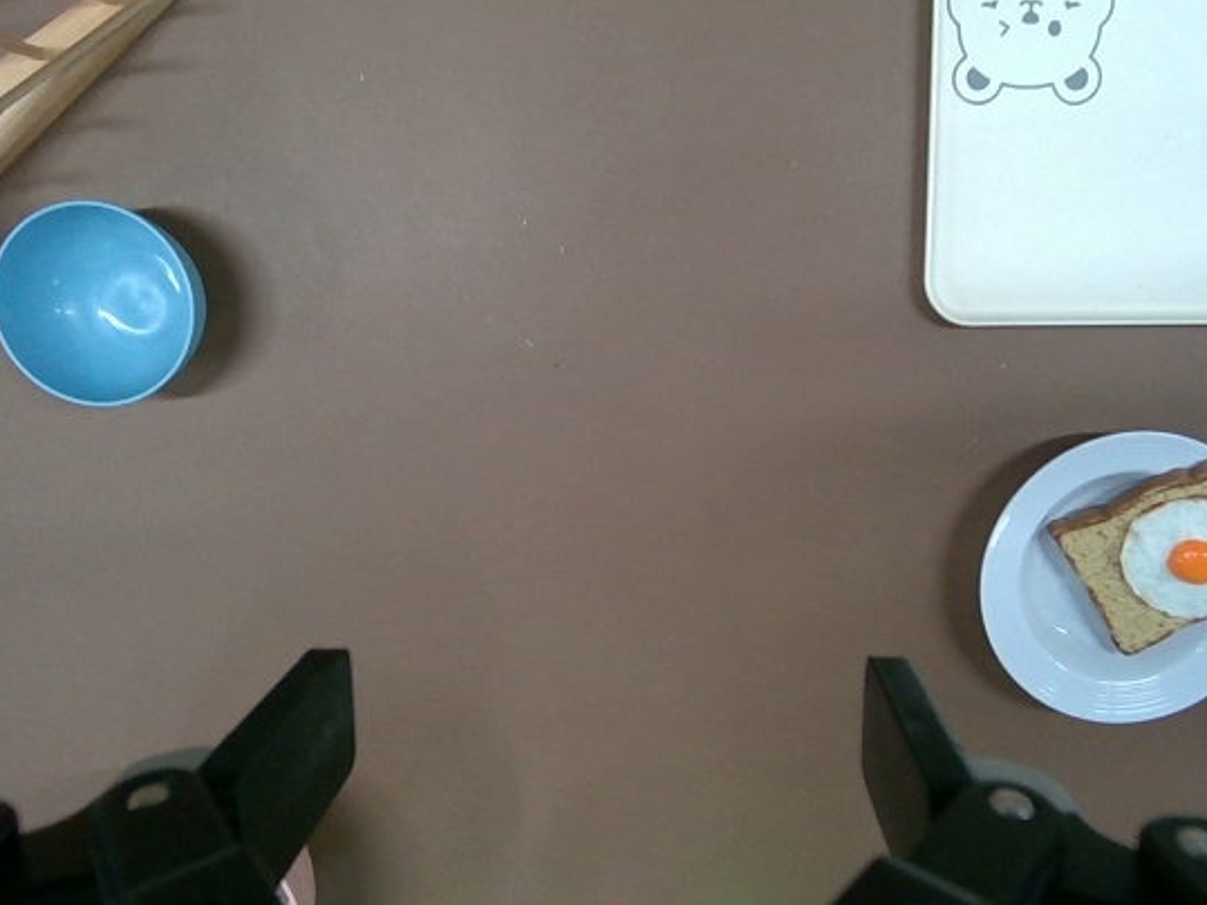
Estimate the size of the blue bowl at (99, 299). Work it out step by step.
Physical span ~ 13.3 cm
Edges: (23, 372), (162, 233)
Span in the image = sqrt((162 - 23)**2 + (372 - 233)**2) = 197 px
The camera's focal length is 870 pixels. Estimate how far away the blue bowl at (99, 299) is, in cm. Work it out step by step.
Distance = focal length * physical span / span in the image = 870 * 13.3 / 197 = 58.7 cm
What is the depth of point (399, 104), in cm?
59.8
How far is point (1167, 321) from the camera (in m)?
0.625
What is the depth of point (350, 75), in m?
0.595
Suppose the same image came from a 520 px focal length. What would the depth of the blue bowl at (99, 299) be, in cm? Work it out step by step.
Distance = focal length * physical span / span in the image = 520 * 13.3 / 197 = 35.1 cm
